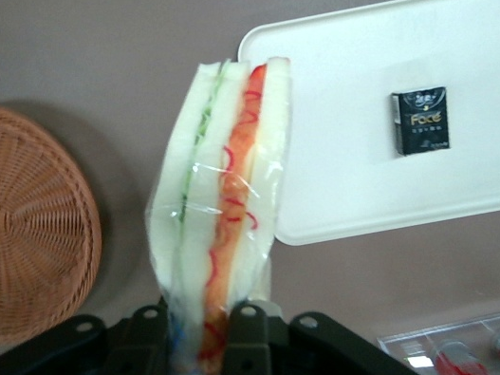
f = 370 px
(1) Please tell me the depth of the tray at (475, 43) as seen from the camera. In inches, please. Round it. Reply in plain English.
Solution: The distance from the camera to the tray at (475, 43) is 17in.
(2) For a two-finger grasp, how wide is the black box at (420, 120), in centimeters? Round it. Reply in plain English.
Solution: The breadth of the black box at (420, 120) is about 6cm.
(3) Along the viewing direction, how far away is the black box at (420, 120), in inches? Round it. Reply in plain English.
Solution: Along the camera's viewing axis, the black box at (420, 120) is 16in out.
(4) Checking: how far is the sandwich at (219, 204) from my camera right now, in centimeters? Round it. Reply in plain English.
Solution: Looking through the camera, the sandwich at (219, 204) is about 13cm away.
